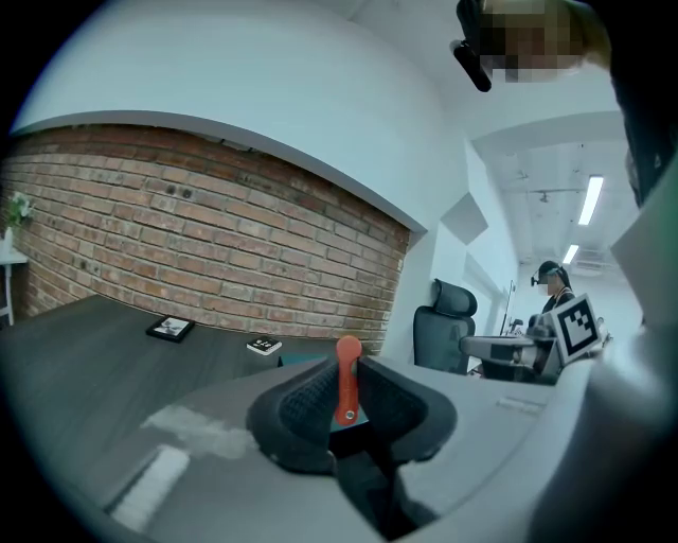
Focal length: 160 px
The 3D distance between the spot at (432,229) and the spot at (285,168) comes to 75.4 cm.
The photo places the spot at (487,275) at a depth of 127.5 cm.
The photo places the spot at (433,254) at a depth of 73.0 cm.
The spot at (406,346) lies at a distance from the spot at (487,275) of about 130.6 cm.
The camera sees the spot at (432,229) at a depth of 76.0 cm.
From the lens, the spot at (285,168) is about 54.2 cm away.
